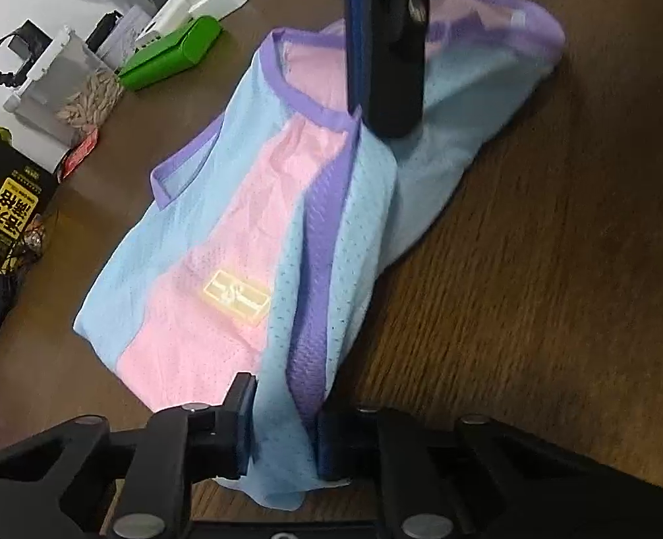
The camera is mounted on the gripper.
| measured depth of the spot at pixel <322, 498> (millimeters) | 155 |
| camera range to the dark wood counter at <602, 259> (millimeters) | 140 |
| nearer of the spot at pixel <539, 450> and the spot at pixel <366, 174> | spot at pixel <539, 450> |
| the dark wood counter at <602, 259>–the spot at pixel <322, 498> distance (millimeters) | 121 |
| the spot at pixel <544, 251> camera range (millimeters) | 154 |
